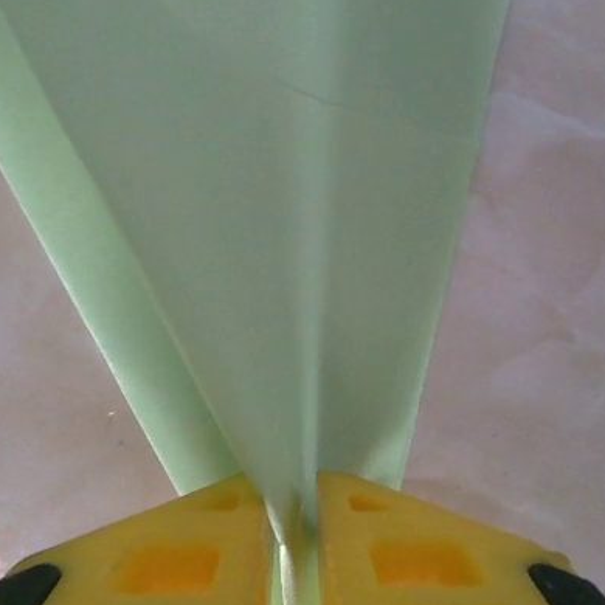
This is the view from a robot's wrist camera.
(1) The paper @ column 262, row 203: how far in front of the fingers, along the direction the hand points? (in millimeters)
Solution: around 26mm
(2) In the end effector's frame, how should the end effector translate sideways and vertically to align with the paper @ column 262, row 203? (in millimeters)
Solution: 5mm to the left; 39mm up
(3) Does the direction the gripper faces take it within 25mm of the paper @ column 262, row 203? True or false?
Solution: false
